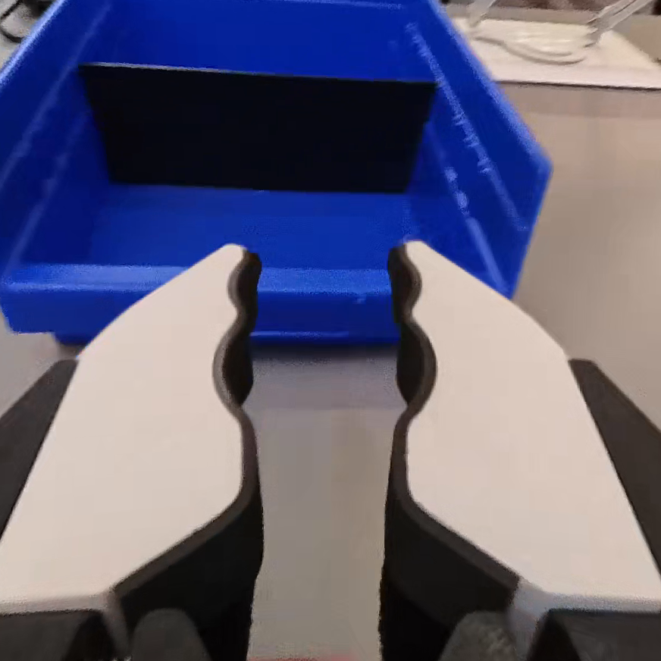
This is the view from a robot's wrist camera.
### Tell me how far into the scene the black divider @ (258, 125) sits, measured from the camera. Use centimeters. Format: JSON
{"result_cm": 34}

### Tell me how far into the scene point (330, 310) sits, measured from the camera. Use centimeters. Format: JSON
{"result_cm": 25}

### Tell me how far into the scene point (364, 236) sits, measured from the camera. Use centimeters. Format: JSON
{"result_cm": 35}

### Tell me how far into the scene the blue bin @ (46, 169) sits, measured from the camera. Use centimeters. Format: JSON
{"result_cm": 27}

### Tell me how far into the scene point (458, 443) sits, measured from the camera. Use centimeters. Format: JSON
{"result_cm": 8}

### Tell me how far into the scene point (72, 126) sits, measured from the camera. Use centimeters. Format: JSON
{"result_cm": 31}

